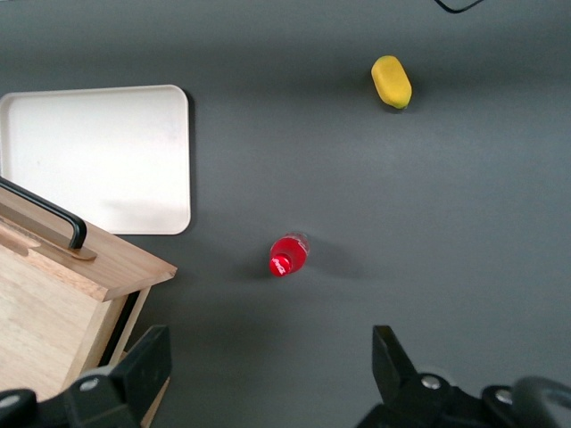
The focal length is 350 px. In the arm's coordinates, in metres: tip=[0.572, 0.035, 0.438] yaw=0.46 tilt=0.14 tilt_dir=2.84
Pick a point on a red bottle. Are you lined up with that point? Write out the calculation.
Red bottle: at (287, 256)
Spot straight below the gripper: (312, 235)
Offset right in the image ≈ -0.024 m
Offset up in the image ≈ -0.008 m
Image right, in the arm's axes = (cos(yaw), sin(yaw)) = (cos(0.46), sin(0.46)) = (0.896, 0.444)
Image up, in the arm's axes = (-sin(yaw), cos(yaw)) = (-0.444, 0.896)
Move = offset right × image right + offset up × image up = -0.024 × (0.896, 0.444) + (-0.008) × (-0.444, 0.896) = (-0.018, -0.018) m
Goal = tip + move = (0.572, 0.035) + (-0.018, -0.018) = (0.554, 0.017) m
Distance to move = √((-0.018)² + (-0.018)²) = 0.025 m
Lined up (within 0.02 m)? 0.025 ≥ 0.02, so no
